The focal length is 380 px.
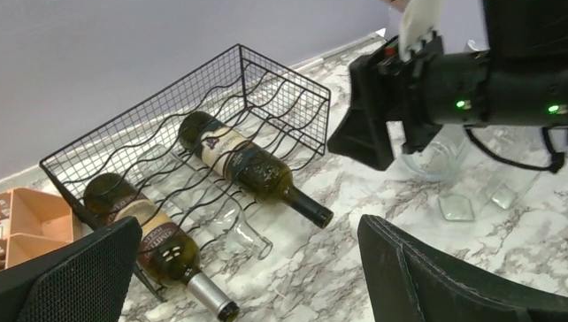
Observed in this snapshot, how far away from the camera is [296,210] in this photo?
562mm

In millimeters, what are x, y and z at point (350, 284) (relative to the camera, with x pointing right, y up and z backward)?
(93, -173, -535)

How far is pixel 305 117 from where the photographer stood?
0.766 meters

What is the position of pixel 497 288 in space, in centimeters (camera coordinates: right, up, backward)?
(4.3, -2.6, -7.8)

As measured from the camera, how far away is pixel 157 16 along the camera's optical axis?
24.79 inches

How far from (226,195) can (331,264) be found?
196 mm

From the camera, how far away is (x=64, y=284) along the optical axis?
0.291 ft

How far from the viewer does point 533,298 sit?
71mm

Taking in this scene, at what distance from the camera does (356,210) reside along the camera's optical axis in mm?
619

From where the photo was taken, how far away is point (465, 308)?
2.85 inches

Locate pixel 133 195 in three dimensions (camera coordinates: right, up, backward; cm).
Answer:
(-21.8, -4.9, -54.1)

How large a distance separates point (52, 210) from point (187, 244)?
9.60 inches

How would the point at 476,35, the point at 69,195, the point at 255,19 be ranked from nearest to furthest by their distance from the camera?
the point at 69,195 → the point at 255,19 → the point at 476,35

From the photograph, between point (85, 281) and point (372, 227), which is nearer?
point (85, 281)

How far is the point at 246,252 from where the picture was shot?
56.2 centimetres

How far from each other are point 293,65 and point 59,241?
1.964 feet

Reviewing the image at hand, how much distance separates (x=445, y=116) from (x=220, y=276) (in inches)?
14.73

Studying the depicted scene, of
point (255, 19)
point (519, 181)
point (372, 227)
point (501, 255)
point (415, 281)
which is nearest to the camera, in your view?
point (415, 281)

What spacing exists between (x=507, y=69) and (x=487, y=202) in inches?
16.85

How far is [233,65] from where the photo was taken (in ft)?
2.573

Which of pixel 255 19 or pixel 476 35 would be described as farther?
pixel 476 35

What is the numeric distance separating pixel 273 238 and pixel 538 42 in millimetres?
428
